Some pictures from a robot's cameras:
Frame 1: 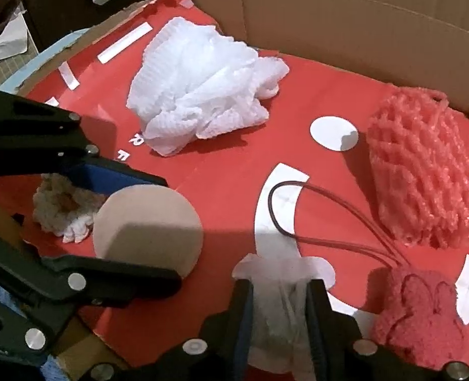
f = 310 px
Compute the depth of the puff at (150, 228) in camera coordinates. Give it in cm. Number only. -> 14.5
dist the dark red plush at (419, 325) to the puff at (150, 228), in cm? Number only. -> 12.4
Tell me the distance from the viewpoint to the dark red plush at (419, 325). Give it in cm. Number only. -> 8.7
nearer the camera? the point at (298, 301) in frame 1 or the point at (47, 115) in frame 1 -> point at (298, 301) in frame 1
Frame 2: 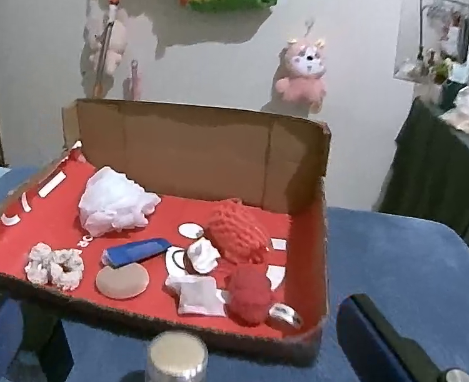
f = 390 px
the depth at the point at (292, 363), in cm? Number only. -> 31.5
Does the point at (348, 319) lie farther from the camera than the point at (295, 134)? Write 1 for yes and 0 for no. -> 0
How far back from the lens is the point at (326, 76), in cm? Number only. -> 132.1
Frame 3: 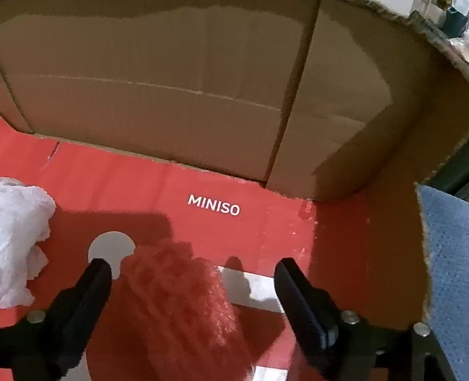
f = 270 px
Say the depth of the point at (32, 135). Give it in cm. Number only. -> 19.5
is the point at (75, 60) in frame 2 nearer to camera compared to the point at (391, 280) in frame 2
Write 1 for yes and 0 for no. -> 0
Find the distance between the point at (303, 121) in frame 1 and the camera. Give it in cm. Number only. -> 19.9
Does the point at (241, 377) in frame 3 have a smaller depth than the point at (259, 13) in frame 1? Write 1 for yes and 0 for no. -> 1
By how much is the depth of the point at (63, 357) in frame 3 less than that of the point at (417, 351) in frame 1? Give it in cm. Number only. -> 2.8
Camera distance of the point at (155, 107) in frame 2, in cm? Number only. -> 49.8
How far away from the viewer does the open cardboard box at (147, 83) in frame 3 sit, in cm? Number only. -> 13.7
